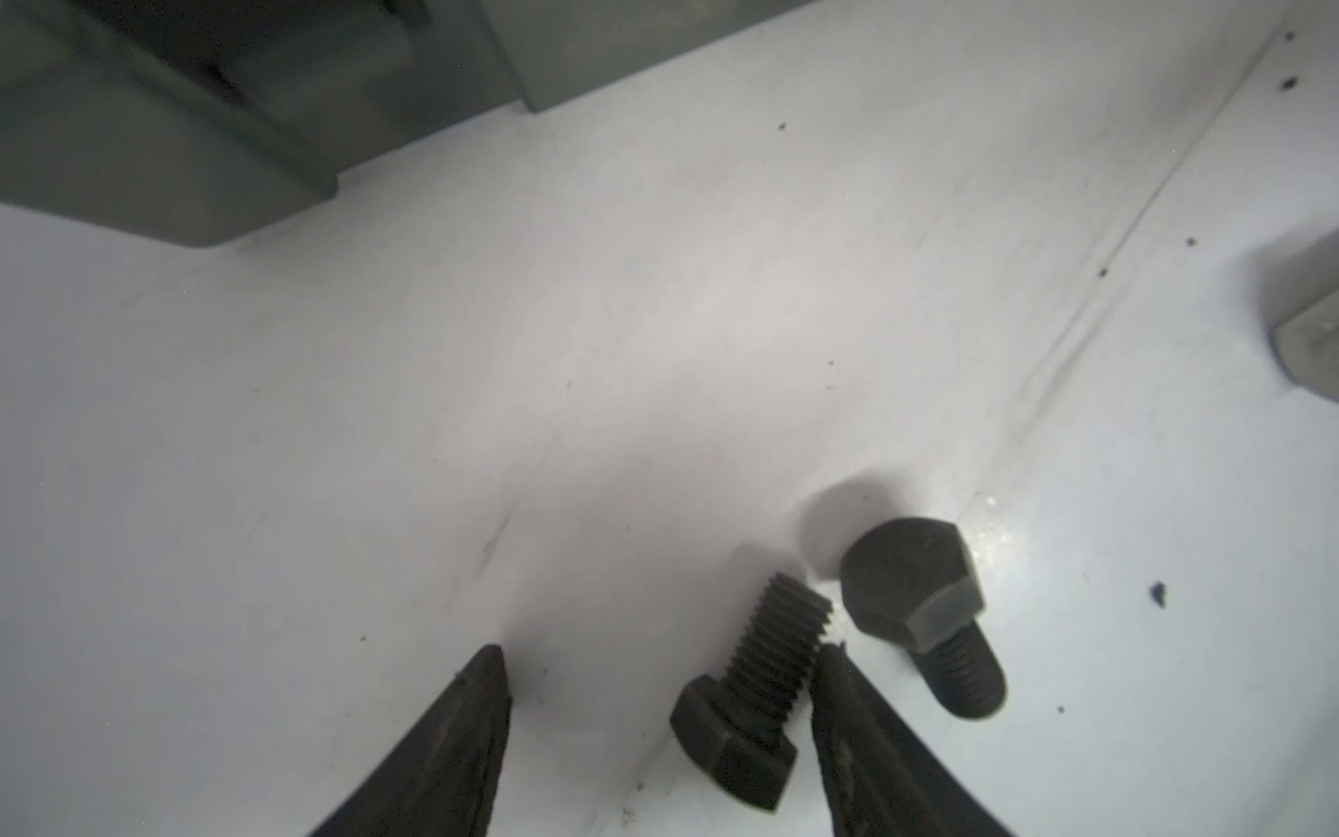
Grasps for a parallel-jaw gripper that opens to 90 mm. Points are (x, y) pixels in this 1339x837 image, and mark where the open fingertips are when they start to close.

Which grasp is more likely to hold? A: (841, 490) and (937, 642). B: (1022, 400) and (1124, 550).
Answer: A

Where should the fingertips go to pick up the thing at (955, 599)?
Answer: [[807, 453], [972, 677]]

